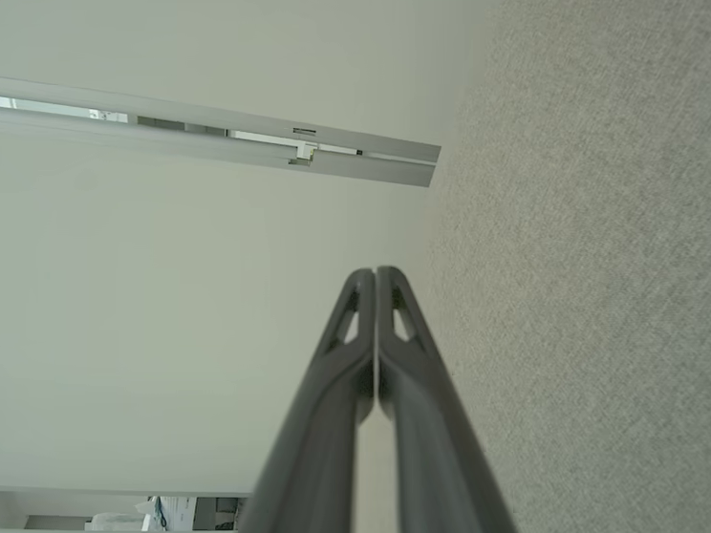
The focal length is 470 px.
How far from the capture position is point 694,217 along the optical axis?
15.9cm

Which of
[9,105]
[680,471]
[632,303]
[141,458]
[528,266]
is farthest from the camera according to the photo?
[141,458]

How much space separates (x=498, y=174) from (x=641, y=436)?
0.172 meters

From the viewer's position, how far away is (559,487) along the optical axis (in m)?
0.215

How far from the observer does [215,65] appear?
679mm

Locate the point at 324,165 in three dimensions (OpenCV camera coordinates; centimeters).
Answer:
(-5.1, -16.9, 78.6)

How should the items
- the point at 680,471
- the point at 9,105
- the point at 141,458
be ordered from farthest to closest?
1. the point at 141,458
2. the point at 9,105
3. the point at 680,471

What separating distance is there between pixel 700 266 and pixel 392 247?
74.1 centimetres

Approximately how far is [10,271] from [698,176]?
103.9 cm

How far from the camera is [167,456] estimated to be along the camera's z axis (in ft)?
3.987

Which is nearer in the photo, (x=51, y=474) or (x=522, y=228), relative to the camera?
(x=522, y=228)

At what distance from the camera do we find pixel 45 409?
1.085 meters

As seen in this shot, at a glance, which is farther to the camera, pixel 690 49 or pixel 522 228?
pixel 522 228

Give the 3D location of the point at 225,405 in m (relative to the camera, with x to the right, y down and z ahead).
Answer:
(-0.303, 0.324, 1.120)

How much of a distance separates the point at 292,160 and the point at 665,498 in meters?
0.697

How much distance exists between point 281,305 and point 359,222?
9.62 inches

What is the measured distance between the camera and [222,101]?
71.2 cm

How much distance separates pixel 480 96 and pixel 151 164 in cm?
60.1

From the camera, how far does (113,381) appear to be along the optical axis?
41.32 inches

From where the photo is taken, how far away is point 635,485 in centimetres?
17.6

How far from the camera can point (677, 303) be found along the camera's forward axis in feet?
0.536

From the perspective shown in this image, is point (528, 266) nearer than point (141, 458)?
Yes

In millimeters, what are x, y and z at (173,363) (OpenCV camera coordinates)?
(-391, 209, 1029)
